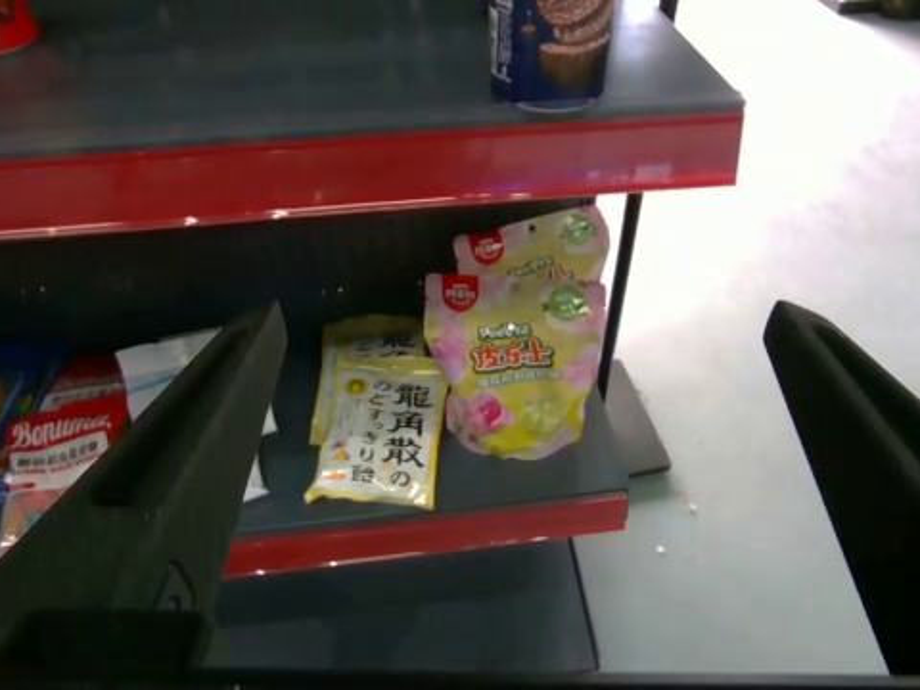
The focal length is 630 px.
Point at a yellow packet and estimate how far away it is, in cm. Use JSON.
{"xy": [510, 328], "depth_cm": 61.5}
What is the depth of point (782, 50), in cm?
289.3
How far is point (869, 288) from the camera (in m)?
1.782
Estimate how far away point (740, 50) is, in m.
2.883
